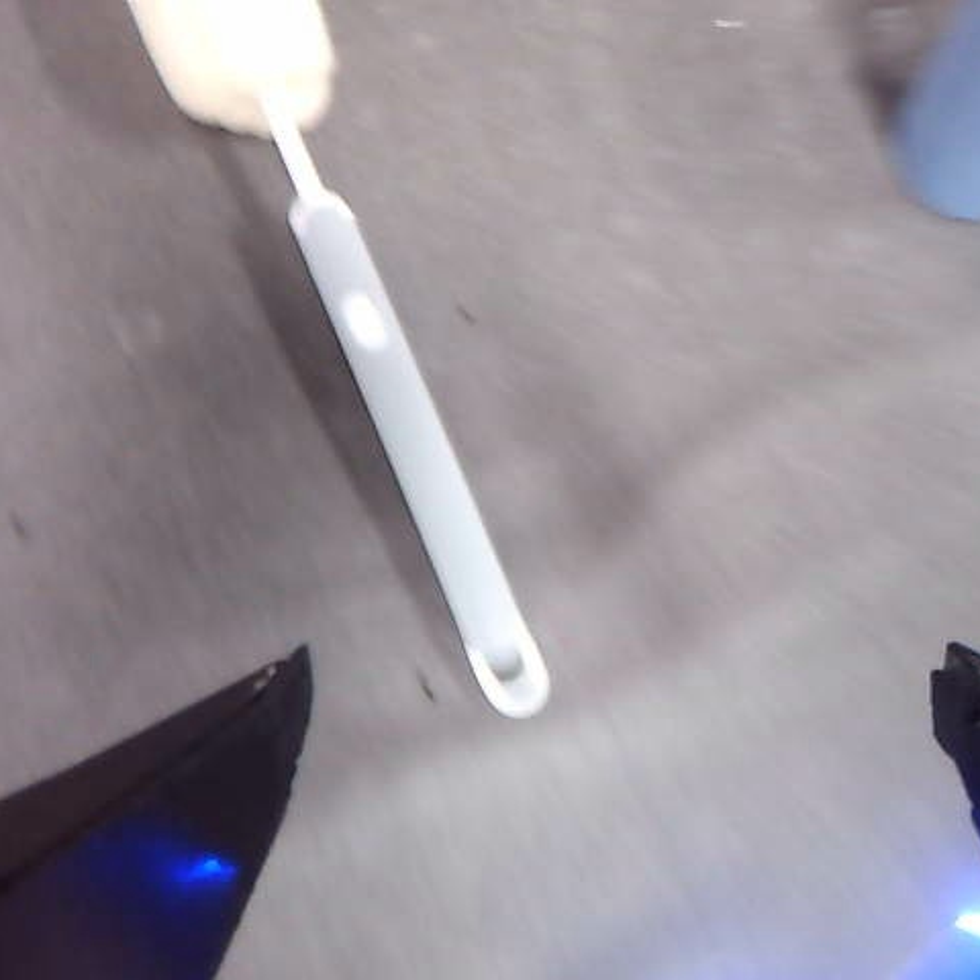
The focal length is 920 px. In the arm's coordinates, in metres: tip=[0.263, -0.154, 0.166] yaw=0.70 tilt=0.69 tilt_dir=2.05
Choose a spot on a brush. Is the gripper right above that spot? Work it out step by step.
Brush: pixel (397, 409)
Spot straight below the gripper: (536, 738)
Gap right in the picture: about -0.047 m
Gap up in the picture: about 0.097 m
Picture right, in the arm's axes = (cos(yaw), sin(yaw)) = (cos(0.70), sin(0.70)) = (0.765, 0.644)
Picture up, in the arm's axes = (-sin(yaw), cos(yaw)) = (-0.644, 0.765)
Move = gap right * picture right + gap up * picture up = -0.047 * (0.765, 0.644) + 0.097 * (-0.644, 0.765) = (-0.098, 0.044) m
New position = tip + move = (0.263, -0.154) + (-0.098, 0.044) = (0.165, -0.110) m
Length of the move = sqrt((-0.098)^2 + 0.044^2) = 0.107 m
Lined up (within 0.02 m)? 0.107 >= 0.02, so no
